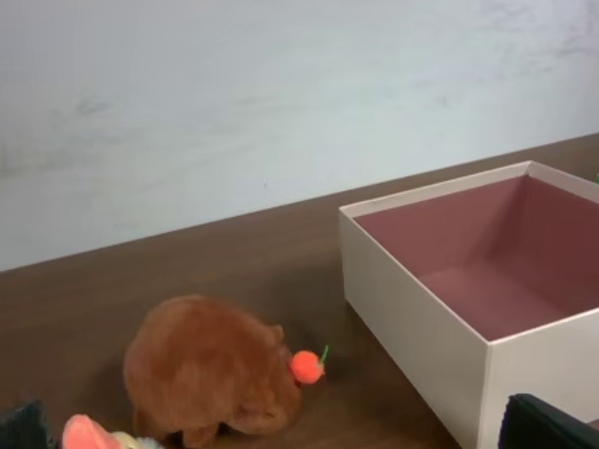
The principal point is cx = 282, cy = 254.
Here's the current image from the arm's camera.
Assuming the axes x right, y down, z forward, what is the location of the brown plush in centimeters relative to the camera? (-4.4, 6.2, 28.3)
